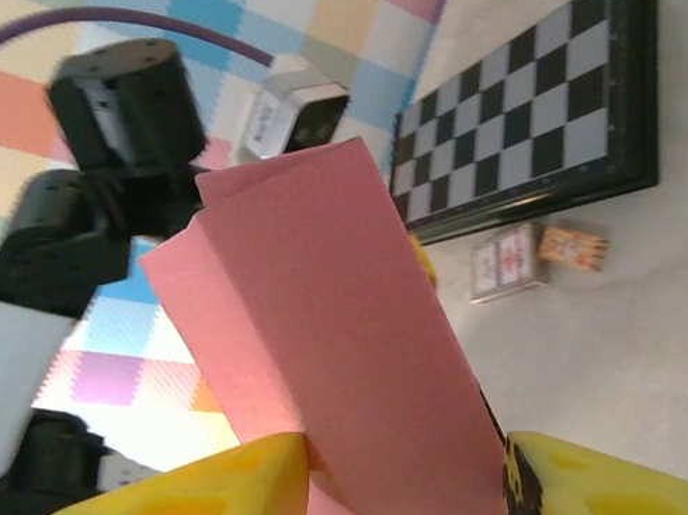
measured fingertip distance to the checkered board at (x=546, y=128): 44 cm
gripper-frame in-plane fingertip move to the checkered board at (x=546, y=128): 13 cm to the right; 4 cm down
